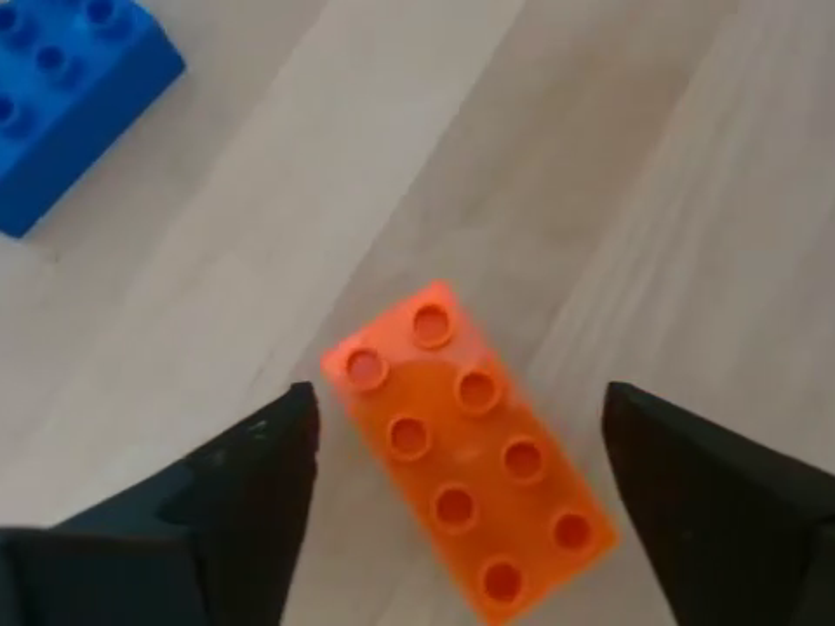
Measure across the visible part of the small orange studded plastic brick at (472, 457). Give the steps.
Physical size ≈ 6.1 cm
Edges: (382, 317), (555, 584)
Size in pixels = √((555 - 382)² + (584 - 317)²) = 318 px
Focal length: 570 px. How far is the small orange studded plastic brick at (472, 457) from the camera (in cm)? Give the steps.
Depth = focal length · physical size / size in pixels = 570 · 6.1 / 318 = 10.9 cm
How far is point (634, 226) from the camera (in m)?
0.139
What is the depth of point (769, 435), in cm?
12.9
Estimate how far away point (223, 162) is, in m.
0.144
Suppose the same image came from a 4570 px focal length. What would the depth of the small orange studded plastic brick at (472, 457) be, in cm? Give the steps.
Depth = focal length · physical size / size in pixels = 4570 · 6.1 / 318 = 87.7 cm
